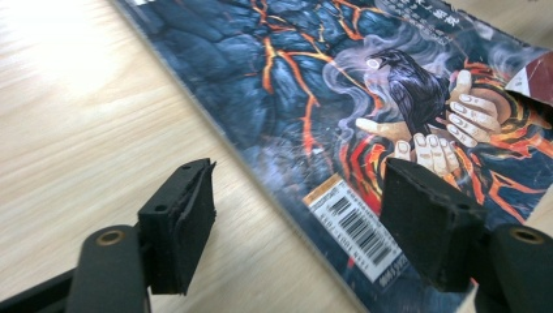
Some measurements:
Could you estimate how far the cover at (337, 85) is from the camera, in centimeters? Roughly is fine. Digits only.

15

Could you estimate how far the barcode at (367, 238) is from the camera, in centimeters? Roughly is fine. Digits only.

11

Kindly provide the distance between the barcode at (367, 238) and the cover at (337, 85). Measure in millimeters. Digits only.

78

